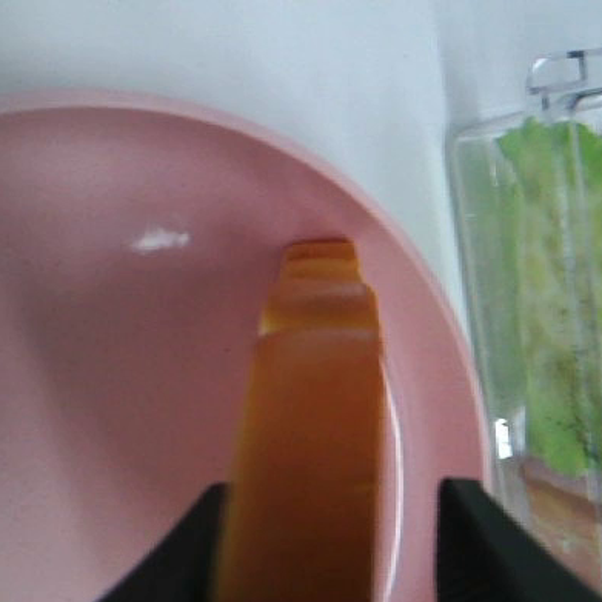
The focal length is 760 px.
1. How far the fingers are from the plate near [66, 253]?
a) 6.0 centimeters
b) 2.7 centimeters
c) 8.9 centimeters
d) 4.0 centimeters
c)
